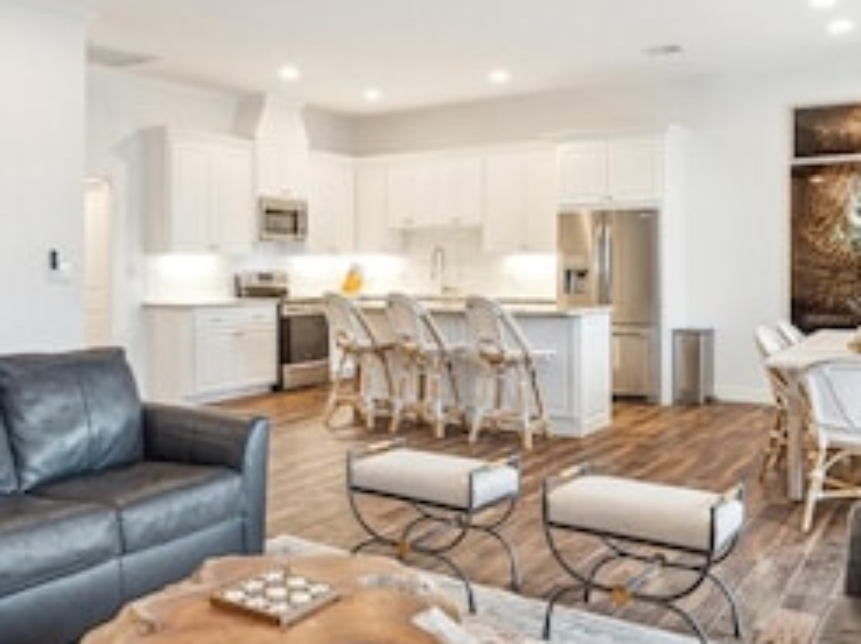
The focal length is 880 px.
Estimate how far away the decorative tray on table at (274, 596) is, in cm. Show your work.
Opposite edges: (211, 597), (337, 595)
Real size: about 28.5 cm
Apparent size = sqrt((337 - 211)^2 + (597 - 595)^2) = 126 px
Distance from the camera = focal length * real size / apparent size = 880 * 28.5 / 126 = 199.0 cm
